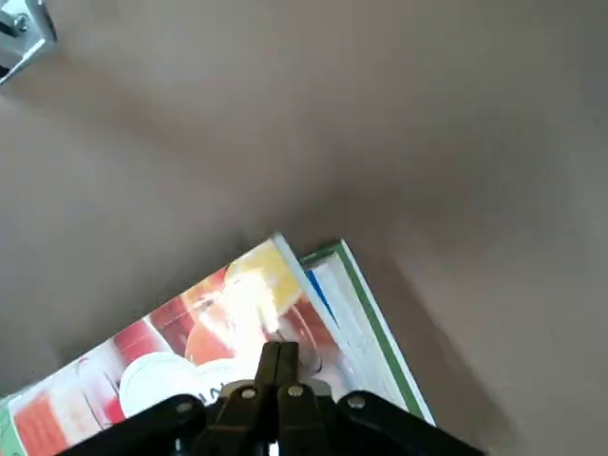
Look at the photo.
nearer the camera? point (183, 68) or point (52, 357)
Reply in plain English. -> Depth-wise, of point (183, 68) and point (52, 357), the nearer is point (183, 68).
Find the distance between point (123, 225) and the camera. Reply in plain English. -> From where the picture was taken, point (123, 225) is about 0.240 m away.
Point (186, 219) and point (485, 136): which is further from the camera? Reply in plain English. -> Of point (186, 219) and point (485, 136), the camera is farther from point (186, 219).
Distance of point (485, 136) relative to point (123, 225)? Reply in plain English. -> A straight line from point (123, 225) to point (485, 136) would be 0.222 m long.
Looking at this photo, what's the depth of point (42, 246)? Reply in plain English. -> Point (42, 246) sits 0.260 m from the camera.
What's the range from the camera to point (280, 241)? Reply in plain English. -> The depth of point (280, 241) is 0.160 m.
